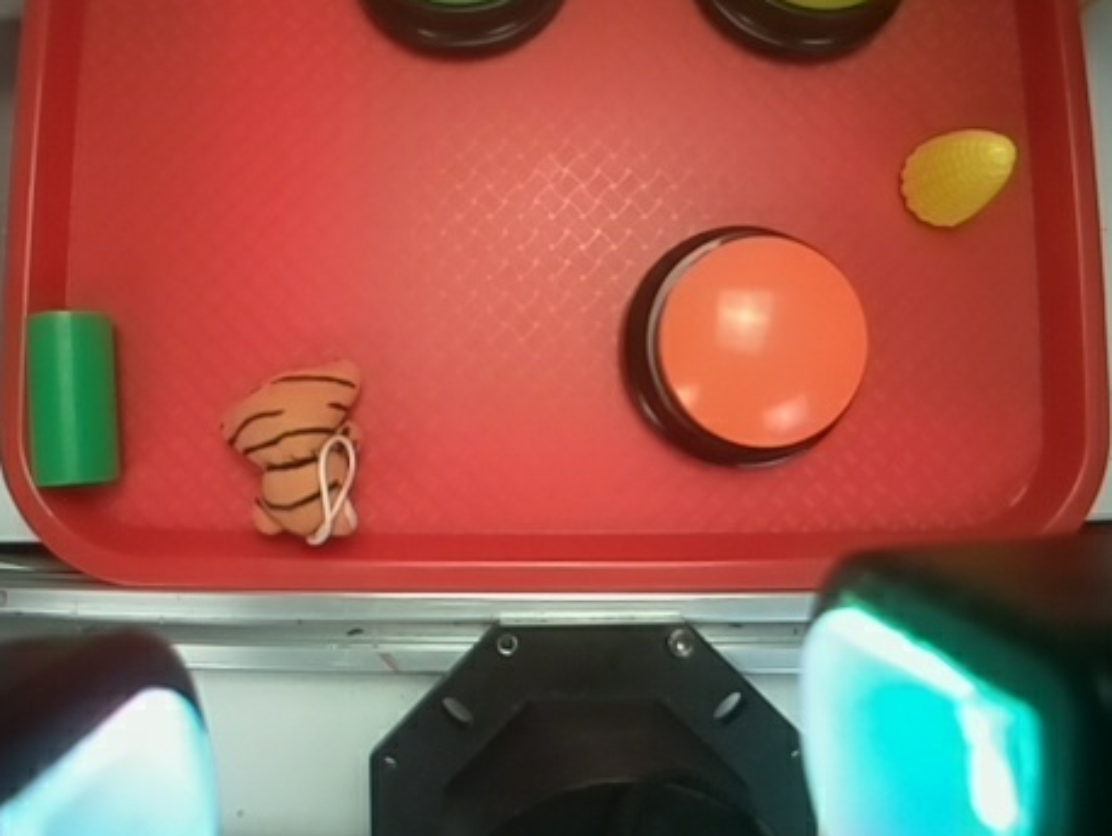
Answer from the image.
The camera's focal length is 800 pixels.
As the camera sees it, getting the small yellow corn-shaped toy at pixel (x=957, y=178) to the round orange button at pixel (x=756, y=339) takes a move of 7.7 centimeters to the left, 5.8 centimeters down and 1.3 centimeters back.
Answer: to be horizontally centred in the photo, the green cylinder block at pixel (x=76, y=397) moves right.
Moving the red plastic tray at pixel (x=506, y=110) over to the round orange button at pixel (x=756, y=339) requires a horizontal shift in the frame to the right.
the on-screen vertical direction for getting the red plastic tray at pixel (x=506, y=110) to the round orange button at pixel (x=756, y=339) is down
